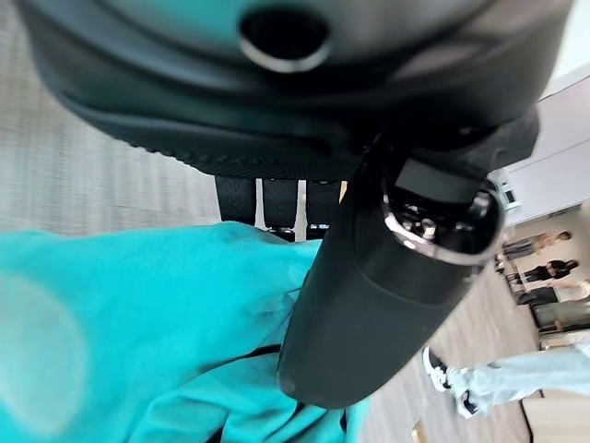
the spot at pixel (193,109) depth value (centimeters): 5.3
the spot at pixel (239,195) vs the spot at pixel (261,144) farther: spot at pixel (239,195)
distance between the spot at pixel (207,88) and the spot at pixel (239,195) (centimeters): 8.7
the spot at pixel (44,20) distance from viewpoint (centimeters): 4.5
